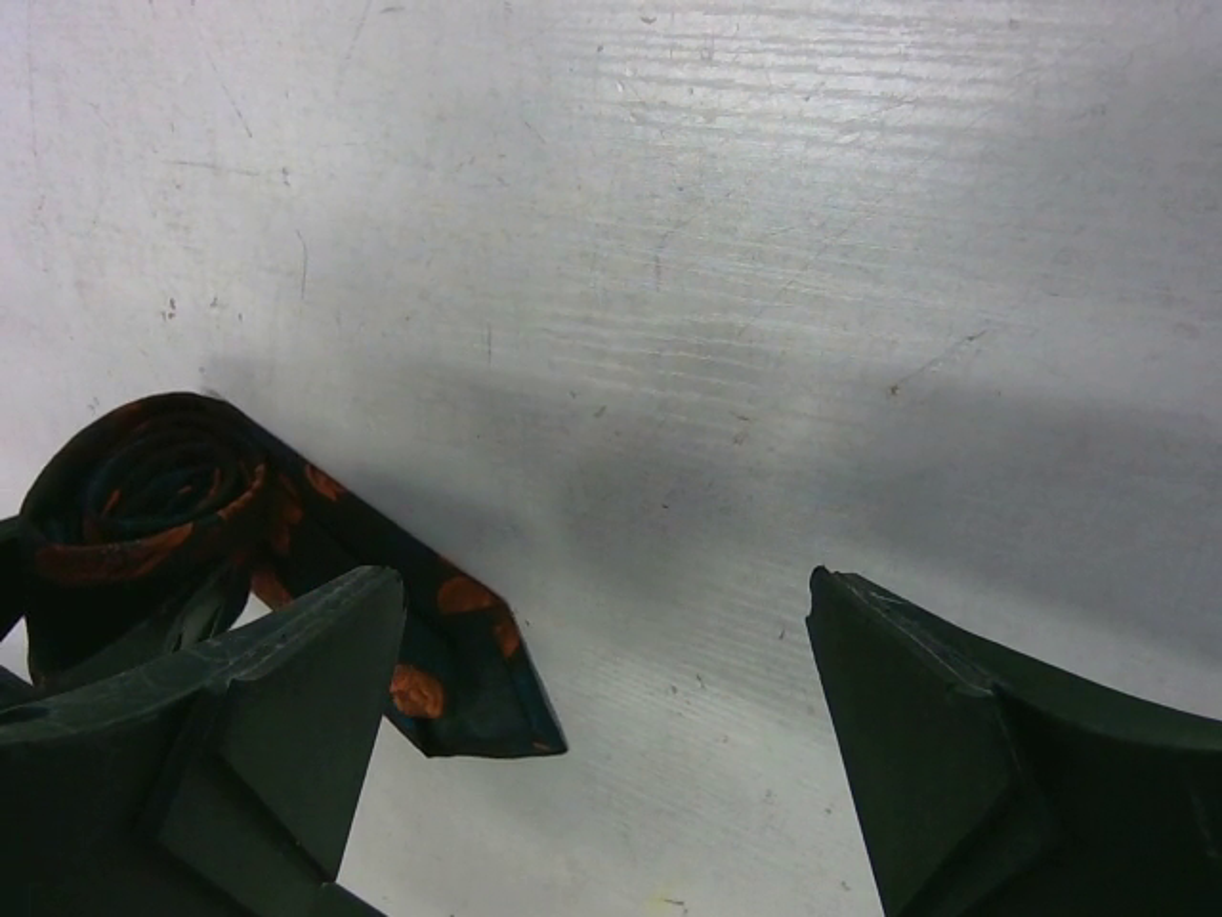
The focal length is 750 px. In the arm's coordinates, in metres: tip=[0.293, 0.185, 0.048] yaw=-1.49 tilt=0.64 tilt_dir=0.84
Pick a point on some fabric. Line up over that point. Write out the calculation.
Fabric: pixel (172, 511)
Going straight down, the gripper lands at: (676, 466)
Gap right in the image: about -0.149 m
Gap up in the image: about -0.032 m
Image right, in the arm's axes = (cos(yaw), sin(yaw)) = (cos(-1.49), sin(-1.49)) = (0.081, -0.997)
Image up, in the arm's axes = (-sin(yaw), cos(yaw)) = (0.997, 0.081)
Move = gap right * image right + gap up * image up = -0.149 * (0.081, -0.997) + (-0.032) * (0.997, 0.081) = (-0.044, 0.146) m
Goal = tip + move = (0.293, 0.185) + (-0.044, 0.146) = (0.249, 0.331) m
Length of the move = sqrt((-0.044)^2 + 0.146^2) = 0.152 m
Lined up before the move (within 0.02 m)? 0.152 >= 0.02, so no
